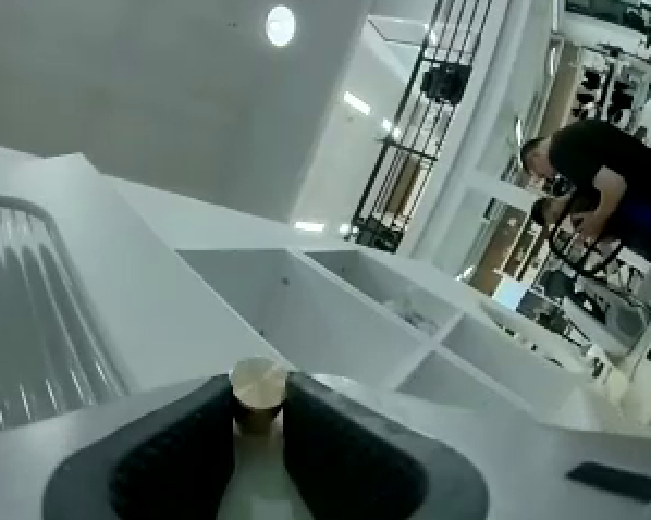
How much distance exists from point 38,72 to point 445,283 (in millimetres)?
5140

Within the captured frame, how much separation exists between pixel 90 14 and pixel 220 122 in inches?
113.67

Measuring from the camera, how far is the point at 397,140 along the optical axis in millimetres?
5811

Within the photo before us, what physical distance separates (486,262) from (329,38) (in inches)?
232.85

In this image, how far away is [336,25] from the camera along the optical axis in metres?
5.394

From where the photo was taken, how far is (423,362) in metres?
0.557

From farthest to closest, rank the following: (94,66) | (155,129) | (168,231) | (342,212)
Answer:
(342,212), (155,129), (94,66), (168,231)

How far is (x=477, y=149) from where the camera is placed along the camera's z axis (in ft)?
13.984

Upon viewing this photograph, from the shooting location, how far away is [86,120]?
3.639 meters

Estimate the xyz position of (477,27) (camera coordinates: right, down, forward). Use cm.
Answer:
(252.0, -346.1, 429.3)

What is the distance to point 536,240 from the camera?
6894 millimetres

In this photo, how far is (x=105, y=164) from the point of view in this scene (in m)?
4.242

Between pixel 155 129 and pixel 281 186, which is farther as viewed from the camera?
pixel 281 186

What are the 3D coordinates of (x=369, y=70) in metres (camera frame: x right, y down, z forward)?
(1.133, -4.258, 6.862)

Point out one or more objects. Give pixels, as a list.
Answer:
- knob (255, 390)

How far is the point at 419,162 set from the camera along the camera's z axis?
5392 mm

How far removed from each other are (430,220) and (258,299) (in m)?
4.313

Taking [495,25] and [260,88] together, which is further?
[260,88]
